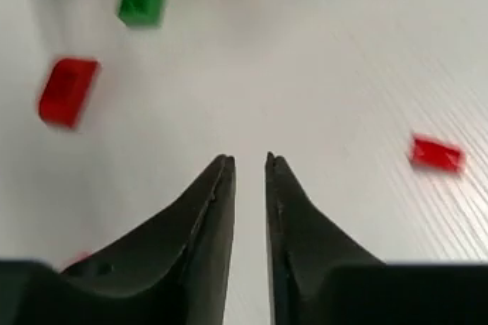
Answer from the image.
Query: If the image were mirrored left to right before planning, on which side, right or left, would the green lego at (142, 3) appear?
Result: right
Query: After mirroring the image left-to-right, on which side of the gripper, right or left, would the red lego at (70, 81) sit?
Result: right
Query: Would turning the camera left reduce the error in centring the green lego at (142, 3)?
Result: yes
